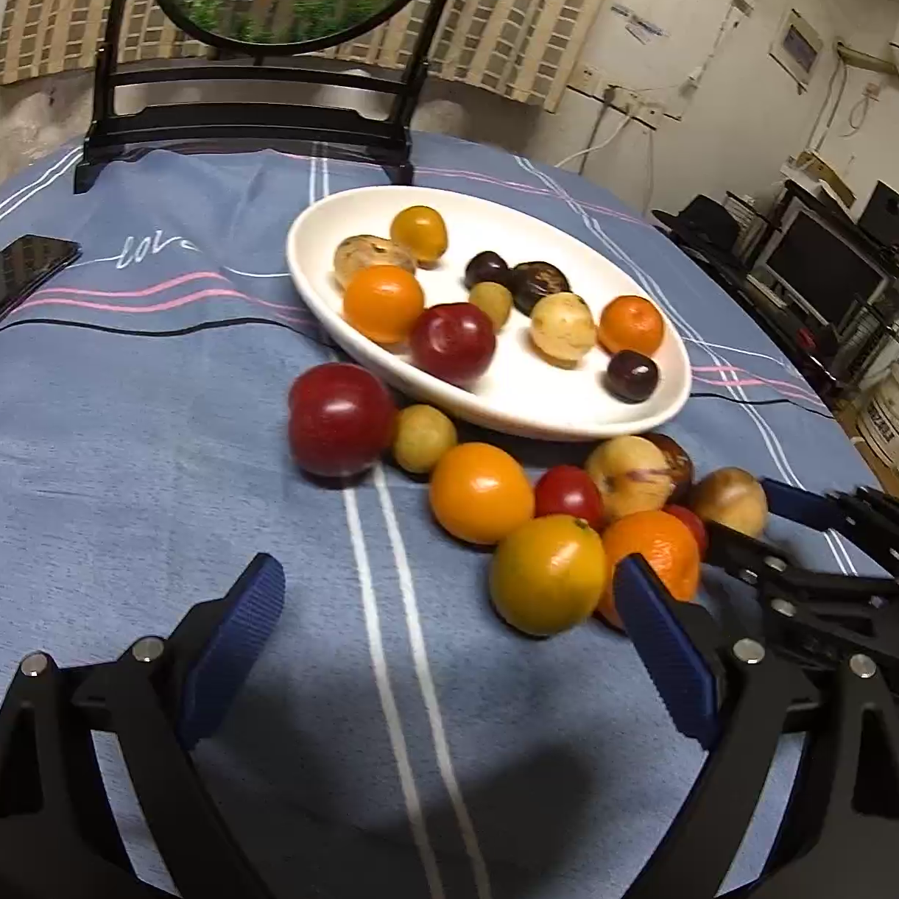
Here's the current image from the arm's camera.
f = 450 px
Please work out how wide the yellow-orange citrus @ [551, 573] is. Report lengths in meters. 0.040 m
